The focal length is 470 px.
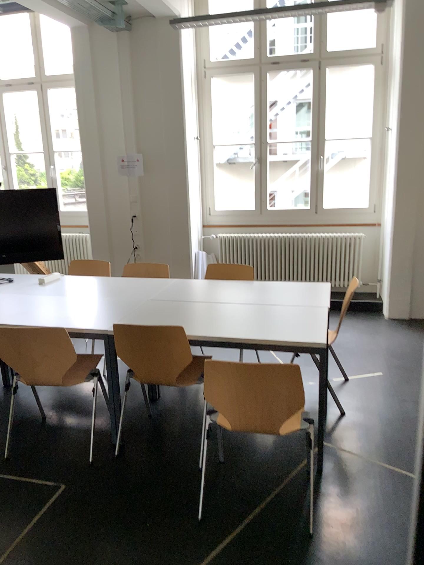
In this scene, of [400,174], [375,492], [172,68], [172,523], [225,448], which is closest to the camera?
[172,523]

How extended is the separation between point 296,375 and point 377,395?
60.9 inches

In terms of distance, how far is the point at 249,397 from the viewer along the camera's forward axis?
6.64 ft

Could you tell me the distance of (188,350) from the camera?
99.7 inches

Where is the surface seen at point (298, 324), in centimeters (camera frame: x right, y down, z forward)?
(49, 27, 264)

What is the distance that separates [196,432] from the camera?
9.41ft

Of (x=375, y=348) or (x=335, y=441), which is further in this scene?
(x=375, y=348)

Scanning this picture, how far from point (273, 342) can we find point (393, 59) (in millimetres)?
3405

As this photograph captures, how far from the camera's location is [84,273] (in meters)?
4.11

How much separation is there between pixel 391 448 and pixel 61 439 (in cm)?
193

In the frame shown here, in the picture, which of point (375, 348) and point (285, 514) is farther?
point (375, 348)

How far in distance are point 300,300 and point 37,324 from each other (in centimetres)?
162

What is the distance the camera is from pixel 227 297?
3.11 m

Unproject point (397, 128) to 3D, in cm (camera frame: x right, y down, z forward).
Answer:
(175, -139, 440)

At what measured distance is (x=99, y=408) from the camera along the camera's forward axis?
10.3 ft

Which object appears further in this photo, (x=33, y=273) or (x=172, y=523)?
(x=33, y=273)

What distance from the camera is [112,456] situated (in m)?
2.66

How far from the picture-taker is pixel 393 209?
4.55m

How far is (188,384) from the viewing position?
2.66 meters

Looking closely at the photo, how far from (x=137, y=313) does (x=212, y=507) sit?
125 centimetres

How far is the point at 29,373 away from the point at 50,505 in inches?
28.1

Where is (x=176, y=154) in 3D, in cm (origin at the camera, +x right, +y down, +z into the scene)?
(-36, -128, 494)

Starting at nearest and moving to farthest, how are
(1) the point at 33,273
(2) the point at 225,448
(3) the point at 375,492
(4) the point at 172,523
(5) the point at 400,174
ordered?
(4) the point at 172,523 → (3) the point at 375,492 → (2) the point at 225,448 → (1) the point at 33,273 → (5) the point at 400,174
